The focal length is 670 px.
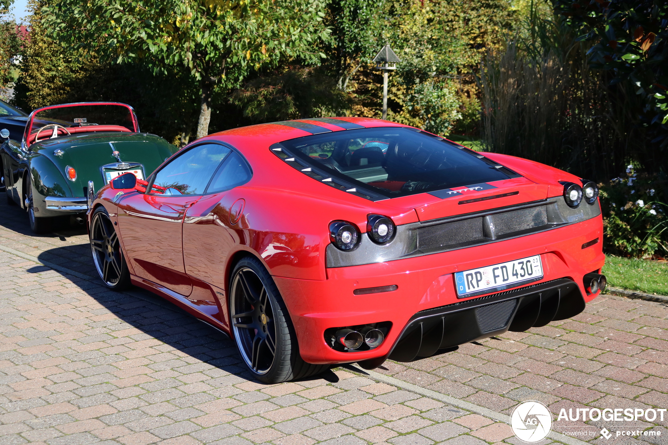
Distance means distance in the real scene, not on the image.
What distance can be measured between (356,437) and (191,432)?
33.4 inches

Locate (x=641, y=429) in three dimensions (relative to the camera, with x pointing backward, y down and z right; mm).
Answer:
(-3268, 1003, 1492)

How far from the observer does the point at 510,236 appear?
3.74m

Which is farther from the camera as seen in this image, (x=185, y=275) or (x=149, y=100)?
(x=149, y=100)

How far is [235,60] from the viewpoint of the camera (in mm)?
12156

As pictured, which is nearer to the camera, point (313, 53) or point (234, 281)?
point (234, 281)

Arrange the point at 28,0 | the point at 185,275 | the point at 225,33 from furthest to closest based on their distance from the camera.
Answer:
1. the point at 28,0
2. the point at 225,33
3. the point at 185,275

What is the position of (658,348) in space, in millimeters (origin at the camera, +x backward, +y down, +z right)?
(-4281, 805, 2064)

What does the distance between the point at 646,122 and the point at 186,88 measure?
12330mm

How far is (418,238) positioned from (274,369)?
114cm

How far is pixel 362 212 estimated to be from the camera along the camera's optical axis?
3.50 m

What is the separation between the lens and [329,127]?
15.5 feet

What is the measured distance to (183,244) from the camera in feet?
15.4

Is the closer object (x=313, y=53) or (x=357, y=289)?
(x=357, y=289)

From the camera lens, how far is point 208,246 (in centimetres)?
436

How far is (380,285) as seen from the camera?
3430mm

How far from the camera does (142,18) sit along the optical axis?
11.6m

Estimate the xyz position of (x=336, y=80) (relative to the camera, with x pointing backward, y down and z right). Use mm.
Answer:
(-18297, -3868, 61)

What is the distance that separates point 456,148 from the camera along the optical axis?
4.73 m

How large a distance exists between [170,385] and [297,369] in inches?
32.7

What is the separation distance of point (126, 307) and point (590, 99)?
5.87m

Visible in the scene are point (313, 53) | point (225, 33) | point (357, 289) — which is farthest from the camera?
point (313, 53)

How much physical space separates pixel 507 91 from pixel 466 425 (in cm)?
637
